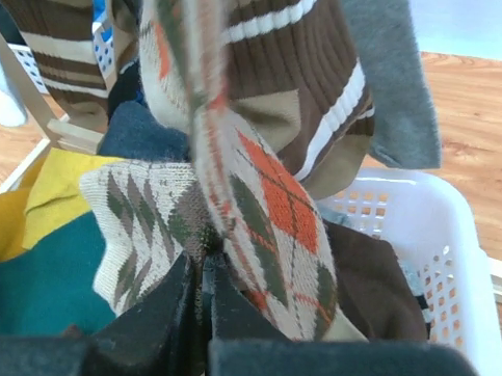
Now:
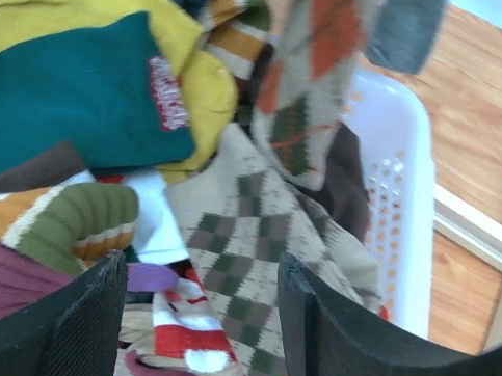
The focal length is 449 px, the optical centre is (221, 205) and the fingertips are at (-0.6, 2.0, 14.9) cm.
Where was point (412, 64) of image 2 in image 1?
[425, 161]
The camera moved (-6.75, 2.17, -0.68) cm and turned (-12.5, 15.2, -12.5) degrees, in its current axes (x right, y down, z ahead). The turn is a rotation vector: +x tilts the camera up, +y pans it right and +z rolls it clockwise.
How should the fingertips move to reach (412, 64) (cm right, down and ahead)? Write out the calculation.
Match in image 1: (425, 161)
Lens distortion: small
With the camera's turn undone = (425, 161) rotated by (12.5, -15.2, 12.5) degrees = (314, 98)
Parallax in x = 314 - 412 = -98 px
Pixels from centre = 314 - 221 = 93 px
Depth = (focal length * move right - pixels from centre * move ahead) / parallax = (449 * (-6.75) - 93 * (-0.68)) / (-98) = (-3030.75 - (-63.24)) / (-98) = -2967.51 / (-98) = 30.3 cm
Right of the camera = (x - centre x) * depth / focal length = (412 - 221) * 30.3 / 449 = 12.9 cm
Down from the camera = (y - centre y) * depth / focal length = (64 - 205) * 30.3 / 449 = -9.5 cm
From the fingertips = (right, down, depth) - fingertips = (12.9, -9.5, 30.3) - (-0.6, 2.0, 14.9) = (13.5, -11.5, 15.4) cm
Between the fingers? no
